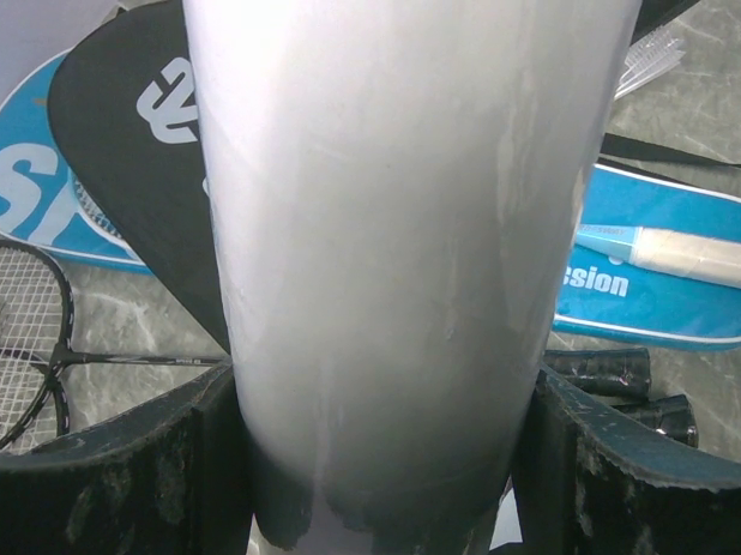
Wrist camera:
If I poke the blue cover at (624,302) on its left side, will it slide toward the centre of the photo?
A: yes
B: no

B: no

If the camera pans left, does the blue cover at (624,302) leave the frame earlier or later than whatever is at the centre right now?
A: later
B: earlier

B: earlier

